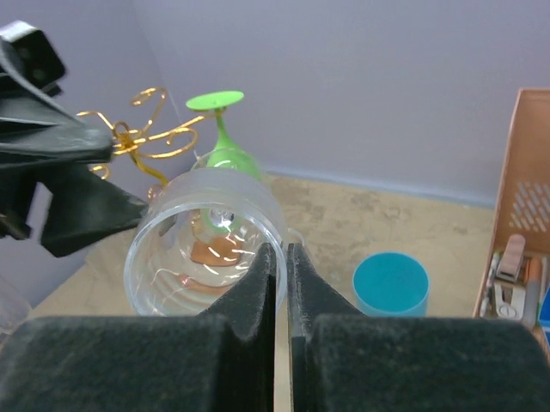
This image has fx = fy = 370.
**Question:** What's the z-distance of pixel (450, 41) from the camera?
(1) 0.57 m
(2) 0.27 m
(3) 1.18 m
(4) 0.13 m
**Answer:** 1

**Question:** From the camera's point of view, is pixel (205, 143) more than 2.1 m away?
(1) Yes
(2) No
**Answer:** 2

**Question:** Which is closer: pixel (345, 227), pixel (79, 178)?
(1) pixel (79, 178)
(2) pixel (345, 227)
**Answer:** 1

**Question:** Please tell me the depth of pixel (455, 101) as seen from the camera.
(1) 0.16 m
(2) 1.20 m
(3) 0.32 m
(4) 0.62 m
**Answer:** 4

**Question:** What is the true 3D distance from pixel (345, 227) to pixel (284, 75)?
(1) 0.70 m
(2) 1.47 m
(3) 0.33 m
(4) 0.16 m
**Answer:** 3

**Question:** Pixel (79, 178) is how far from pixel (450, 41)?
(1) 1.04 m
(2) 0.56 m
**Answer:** 2

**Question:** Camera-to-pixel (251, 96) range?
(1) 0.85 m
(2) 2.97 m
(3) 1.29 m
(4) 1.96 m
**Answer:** 1

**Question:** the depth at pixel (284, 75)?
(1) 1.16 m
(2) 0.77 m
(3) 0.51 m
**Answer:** 2

